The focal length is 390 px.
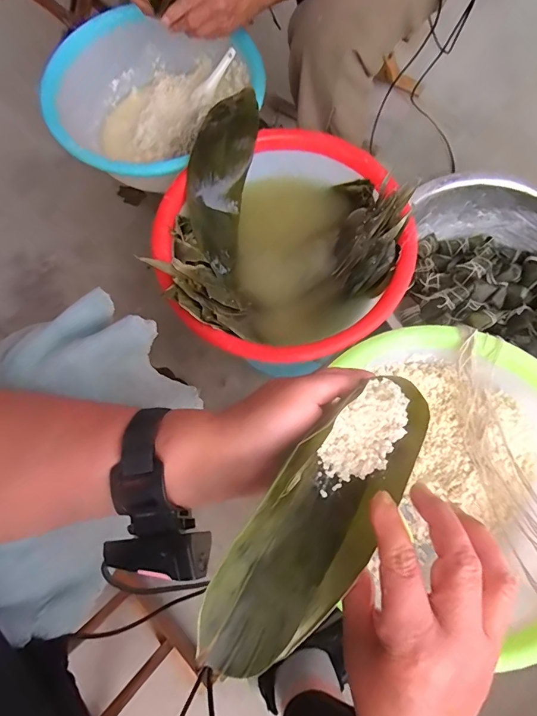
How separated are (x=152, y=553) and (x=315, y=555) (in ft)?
0.35

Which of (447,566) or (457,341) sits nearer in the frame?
(447,566)

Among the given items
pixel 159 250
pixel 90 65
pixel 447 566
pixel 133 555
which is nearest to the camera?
pixel 447 566

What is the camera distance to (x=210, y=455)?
26.2 centimetres

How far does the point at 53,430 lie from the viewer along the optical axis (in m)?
0.27

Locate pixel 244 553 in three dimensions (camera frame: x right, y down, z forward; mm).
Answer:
(-14, 116, 233)

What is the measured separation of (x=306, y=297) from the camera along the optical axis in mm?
602

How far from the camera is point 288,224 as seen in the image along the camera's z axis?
2.041 ft

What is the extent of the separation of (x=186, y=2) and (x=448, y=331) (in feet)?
1.96

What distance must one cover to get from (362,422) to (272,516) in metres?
0.10

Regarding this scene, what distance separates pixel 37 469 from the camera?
25.6 cm

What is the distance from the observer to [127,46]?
717 mm

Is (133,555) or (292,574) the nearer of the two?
(292,574)

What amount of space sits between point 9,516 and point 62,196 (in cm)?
98.9

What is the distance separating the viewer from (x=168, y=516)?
26.6 centimetres

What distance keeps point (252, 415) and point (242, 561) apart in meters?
0.09

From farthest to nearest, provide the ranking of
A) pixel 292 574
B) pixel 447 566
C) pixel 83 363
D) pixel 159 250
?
pixel 159 250
pixel 83 363
pixel 292 574
pixel 447 566

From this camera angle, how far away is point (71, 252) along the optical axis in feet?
3.24

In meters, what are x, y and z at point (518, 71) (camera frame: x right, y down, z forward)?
(0.615, -0.702, 0.967)

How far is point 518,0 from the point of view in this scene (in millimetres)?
905

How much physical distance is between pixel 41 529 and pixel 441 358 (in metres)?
0.48

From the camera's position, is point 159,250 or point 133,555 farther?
point 159,250

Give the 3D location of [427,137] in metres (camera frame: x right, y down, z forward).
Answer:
(0.399, -0.552, 0.986)
